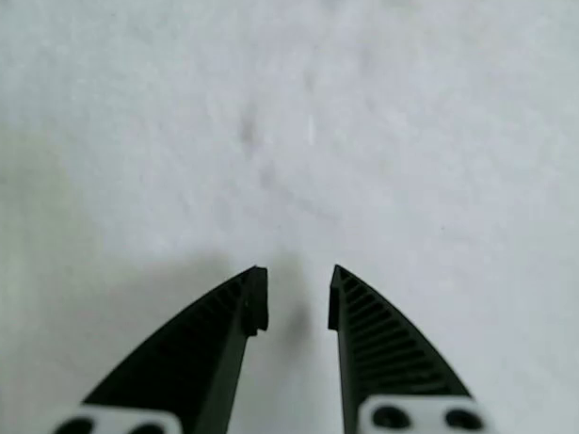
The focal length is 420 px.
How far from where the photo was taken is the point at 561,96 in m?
0.142

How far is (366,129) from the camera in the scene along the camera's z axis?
0.146m

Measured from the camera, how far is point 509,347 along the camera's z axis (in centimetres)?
13.1

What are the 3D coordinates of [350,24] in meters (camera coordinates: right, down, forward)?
(0.022, -0.069, 0.153)

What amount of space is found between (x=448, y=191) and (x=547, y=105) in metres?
0.044

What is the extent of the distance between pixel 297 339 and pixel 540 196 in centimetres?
9.1

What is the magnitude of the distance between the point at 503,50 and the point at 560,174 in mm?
46

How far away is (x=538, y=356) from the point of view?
0.426 feet

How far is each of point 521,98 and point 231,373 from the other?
126mm

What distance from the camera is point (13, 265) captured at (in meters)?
0.149

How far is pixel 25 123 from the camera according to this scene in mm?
157

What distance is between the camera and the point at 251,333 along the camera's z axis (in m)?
0.122

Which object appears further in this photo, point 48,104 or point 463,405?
point 48,104

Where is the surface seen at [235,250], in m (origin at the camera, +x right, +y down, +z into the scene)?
(-0.018, 0.011, 0.143)

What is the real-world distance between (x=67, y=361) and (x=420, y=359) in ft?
0.382

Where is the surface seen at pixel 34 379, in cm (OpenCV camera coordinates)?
(-8.6, 5.5, 14.3)

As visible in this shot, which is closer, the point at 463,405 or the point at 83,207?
the point at 463,405

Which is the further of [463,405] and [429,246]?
[429,246]

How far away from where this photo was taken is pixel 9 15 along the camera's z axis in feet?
0.544

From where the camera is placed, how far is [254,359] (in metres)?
0.138
